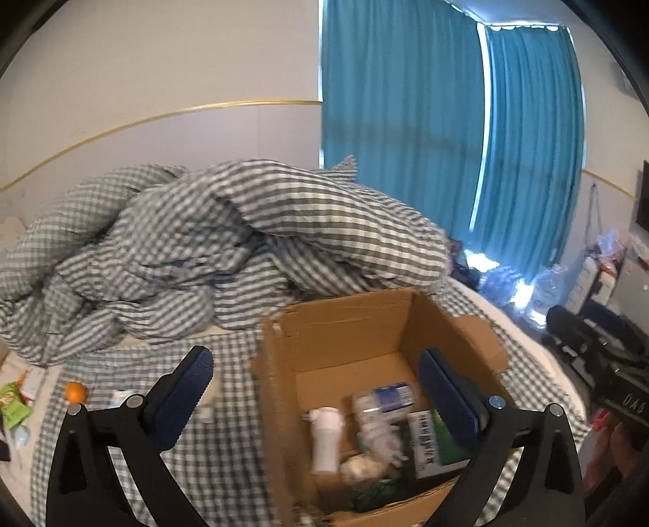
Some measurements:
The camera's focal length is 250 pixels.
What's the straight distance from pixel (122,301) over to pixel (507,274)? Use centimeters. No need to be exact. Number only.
214

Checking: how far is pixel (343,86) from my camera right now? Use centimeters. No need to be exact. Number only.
112

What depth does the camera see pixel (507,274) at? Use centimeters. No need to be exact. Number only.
146

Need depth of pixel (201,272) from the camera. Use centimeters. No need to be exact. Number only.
45

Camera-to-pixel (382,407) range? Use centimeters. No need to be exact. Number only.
30

